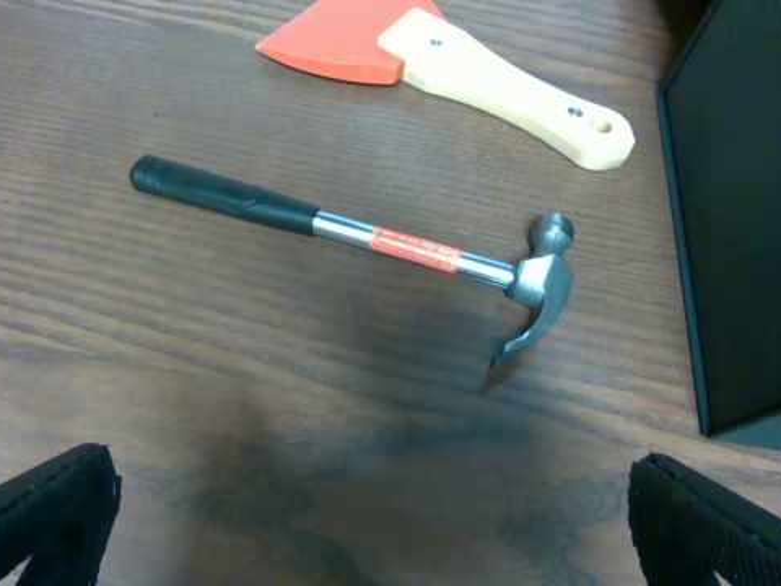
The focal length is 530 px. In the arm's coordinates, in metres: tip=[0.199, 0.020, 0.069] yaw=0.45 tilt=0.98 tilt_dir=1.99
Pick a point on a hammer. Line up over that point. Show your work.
Hammer: pixel (532, 282)
Going straight down, the gripper lands at: (363, 529)
Error right in the image ≈ 0.061 m
Error up in the image ≈ 0.083 m
Image right, in the arm's axes = (cos(yaw), sin(yaw)) = (cos(0.45), sin(0.45)) = (0.900, 0.435)
Image up, in the arm's axes = (-sin(yaw), cos(yaw)) = (-0.435, 0.900)
Move = error right × image right + error up × image up = 0.061 × (0.900, 0.435) + 0.083 × (-0.435, 0.900) = (0.019, 0.101) m
New position = tip + move = (0.199, 0.020) + (0.019, 0.101) = (0.218, 0.121) m
Length of the move = √(0.019² + 0.101²) = 0.103 m
Lined up before moving (within 0.02 m)? 0.103 ≥ 0.02, so no
